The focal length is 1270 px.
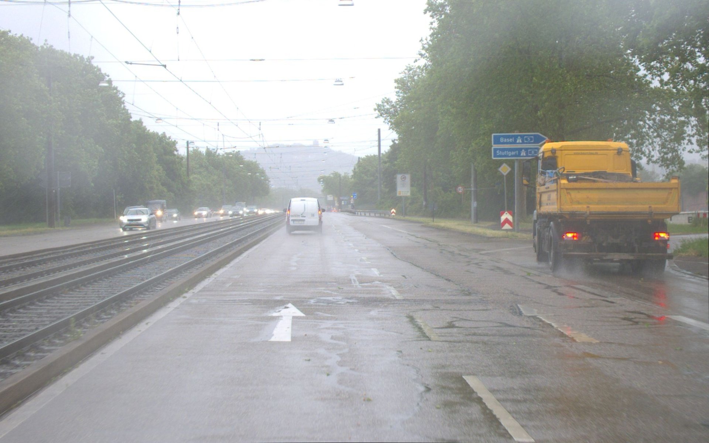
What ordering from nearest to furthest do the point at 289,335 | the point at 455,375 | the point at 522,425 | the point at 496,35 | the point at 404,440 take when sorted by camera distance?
the point at 404,440
the point at 522,425
the point at 455,375
the point at 289,335
the point at 496,35

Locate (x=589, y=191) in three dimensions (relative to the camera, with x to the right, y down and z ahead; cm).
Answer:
(484, -52, 2578)

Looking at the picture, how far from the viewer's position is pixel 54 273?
28976mm

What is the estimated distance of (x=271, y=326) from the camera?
15731 mm

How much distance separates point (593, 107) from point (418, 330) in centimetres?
5295

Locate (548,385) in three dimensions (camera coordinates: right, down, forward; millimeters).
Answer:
(1665, 1420, 10703)

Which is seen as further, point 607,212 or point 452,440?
point 607,212

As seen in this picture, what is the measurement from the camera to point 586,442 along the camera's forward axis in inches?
322

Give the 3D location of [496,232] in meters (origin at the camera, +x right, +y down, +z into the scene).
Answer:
(6.44, 0.68, 56.23)

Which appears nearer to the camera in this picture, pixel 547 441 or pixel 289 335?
pixel 547 441

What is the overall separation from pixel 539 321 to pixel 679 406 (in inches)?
265

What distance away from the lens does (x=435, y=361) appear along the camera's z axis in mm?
12158

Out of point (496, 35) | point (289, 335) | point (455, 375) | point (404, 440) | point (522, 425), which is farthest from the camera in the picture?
point (496, 35)

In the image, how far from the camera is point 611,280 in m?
24.8

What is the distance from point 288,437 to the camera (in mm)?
8344

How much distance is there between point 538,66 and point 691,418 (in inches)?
2231

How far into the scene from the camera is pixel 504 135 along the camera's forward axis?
57.3 meters

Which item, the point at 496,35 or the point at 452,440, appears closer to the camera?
the point at 452,440

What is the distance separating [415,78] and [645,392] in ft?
157

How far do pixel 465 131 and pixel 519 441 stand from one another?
62.3 m

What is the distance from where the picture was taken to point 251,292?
21392 millimetres

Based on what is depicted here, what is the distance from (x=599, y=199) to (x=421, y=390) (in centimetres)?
1594

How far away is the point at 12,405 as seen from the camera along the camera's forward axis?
9.05 meters
